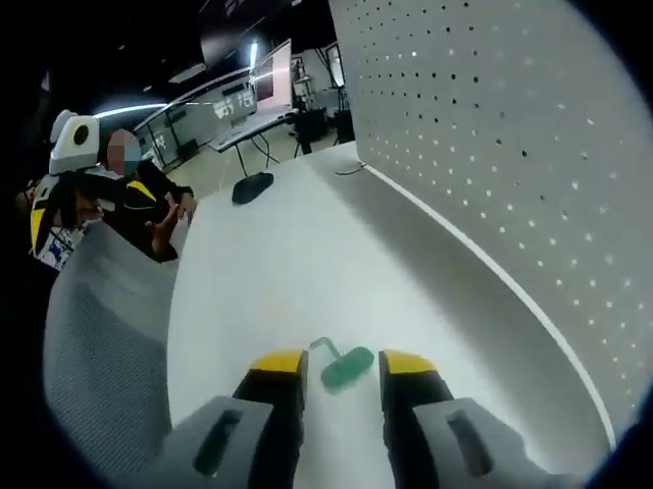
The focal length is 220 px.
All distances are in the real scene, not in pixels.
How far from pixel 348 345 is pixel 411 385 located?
3.97 inches

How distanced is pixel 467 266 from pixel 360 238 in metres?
0.128

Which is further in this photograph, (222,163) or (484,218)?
(222,163)

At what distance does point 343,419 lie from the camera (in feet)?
0.402

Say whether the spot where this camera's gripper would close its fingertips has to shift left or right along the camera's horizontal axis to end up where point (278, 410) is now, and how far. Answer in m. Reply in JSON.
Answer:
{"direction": "left", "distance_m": 0.032}

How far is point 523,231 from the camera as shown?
135 mm

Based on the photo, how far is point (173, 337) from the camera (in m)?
0.189

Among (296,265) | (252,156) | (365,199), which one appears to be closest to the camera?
(296,265)

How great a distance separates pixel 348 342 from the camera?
169 millimetres

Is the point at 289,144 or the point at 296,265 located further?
the point at 289,144

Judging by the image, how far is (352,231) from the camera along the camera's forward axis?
270mm

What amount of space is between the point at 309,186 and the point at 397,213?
0.178 meters

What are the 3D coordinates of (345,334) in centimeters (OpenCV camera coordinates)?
(0.4, 7.2, 17.5)

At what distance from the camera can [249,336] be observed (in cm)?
18.5

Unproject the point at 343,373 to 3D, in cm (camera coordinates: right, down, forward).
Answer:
(0.2, 9.5, 14.7)

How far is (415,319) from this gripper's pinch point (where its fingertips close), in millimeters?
71

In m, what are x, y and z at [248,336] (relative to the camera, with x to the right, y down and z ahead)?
(-0.089, 0.084, 0.184)

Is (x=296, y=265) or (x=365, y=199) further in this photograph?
(x=365, y=199)

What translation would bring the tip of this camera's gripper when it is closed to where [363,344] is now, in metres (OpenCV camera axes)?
(0.008, 0.023, 0.038)

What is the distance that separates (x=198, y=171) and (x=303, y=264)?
488.1cm

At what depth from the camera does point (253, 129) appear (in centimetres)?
49.7

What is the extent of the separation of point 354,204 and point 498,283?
22.1 cm

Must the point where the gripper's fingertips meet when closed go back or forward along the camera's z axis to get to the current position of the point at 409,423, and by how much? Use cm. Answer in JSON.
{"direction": "back", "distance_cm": 7.7}

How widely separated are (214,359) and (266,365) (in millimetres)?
137

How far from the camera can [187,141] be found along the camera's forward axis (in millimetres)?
4345

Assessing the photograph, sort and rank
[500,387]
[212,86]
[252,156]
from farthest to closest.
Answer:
[212,86], [252,156], [500,387]

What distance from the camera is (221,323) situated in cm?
19.9
